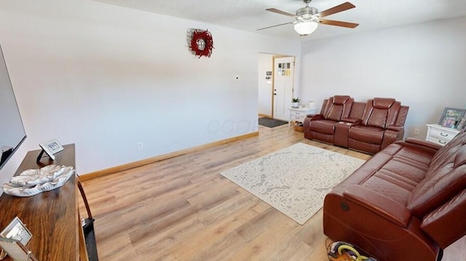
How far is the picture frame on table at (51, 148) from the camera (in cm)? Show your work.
Edge pixels: (39, 144), (54, 159)
Actual span ≈ 17.7 cm
Apparent span = √((54 − 39)² + (159 − 144)²) = 21 px
Focal length ≈ 200 px
Depth = focal length × actual span ÷ apparent span = 200 × 17.7 ÷ 21 = 168.6 cm
